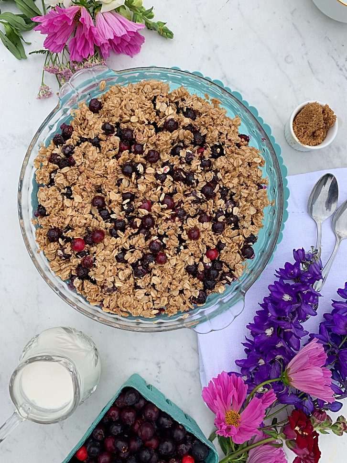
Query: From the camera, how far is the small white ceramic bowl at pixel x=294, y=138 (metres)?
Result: Approximately 0.635 m.
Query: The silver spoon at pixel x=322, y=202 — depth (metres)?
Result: Approximately 0.641 m.
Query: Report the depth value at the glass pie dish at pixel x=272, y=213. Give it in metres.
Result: Approximately 0.606 m.
